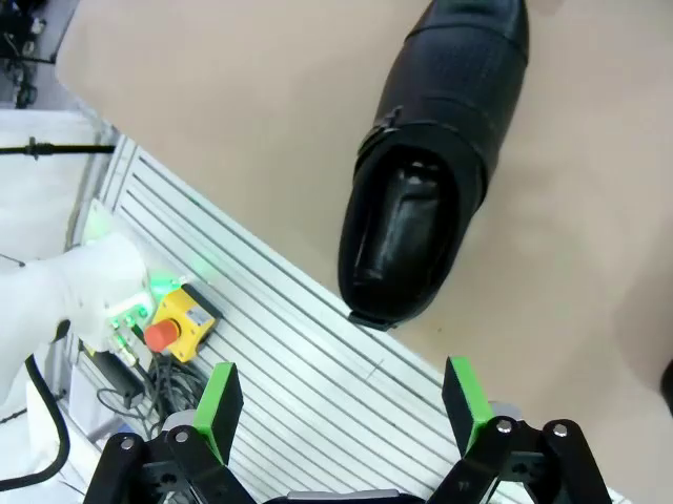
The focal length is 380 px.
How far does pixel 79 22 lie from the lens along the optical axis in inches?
13.93

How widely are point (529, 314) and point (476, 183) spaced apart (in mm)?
145

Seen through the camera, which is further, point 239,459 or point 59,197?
point 59,197

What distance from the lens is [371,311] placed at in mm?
209

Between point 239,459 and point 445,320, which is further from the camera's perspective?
point 239,459

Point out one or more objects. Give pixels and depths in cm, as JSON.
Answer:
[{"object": "ribbed metal rail", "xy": [274, 348], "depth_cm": 52.3}, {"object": "yellow stop-button box", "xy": [174, 320], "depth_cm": 49.0}]

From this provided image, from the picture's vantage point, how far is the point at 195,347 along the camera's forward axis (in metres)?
0.513

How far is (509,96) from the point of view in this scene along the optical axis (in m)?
0.205

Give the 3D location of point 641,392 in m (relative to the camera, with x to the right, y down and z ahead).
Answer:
(0.277, 0.121, 0.251)

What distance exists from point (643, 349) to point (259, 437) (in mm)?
555

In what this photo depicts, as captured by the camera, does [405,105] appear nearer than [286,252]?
Yes

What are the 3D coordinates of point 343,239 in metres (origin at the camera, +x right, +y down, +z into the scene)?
(0.004, -0.011, 0.216)

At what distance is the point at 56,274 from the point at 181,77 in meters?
0.309

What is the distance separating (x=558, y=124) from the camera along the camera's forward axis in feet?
0.780

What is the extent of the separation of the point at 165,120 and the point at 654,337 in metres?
0.498

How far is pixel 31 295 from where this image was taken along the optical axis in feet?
1.207

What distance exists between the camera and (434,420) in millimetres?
471

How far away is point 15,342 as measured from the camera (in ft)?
1.102
